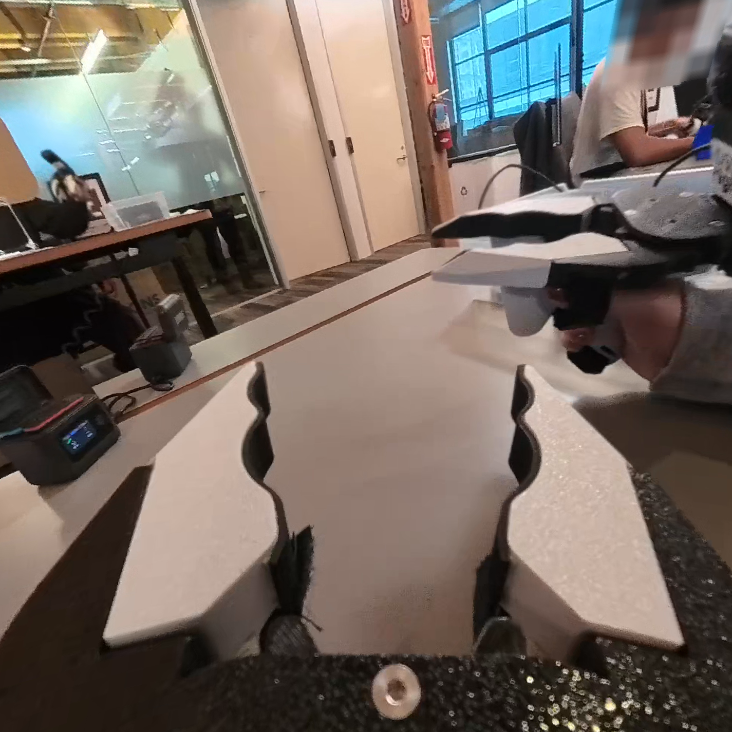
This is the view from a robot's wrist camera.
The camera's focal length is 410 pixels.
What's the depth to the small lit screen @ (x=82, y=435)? approx. 0.4m
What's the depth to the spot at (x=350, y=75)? approx. 4.5m
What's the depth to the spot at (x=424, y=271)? approx. 0.8m
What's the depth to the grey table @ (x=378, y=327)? approx. 0.5m
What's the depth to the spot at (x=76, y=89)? approx. 3.3m
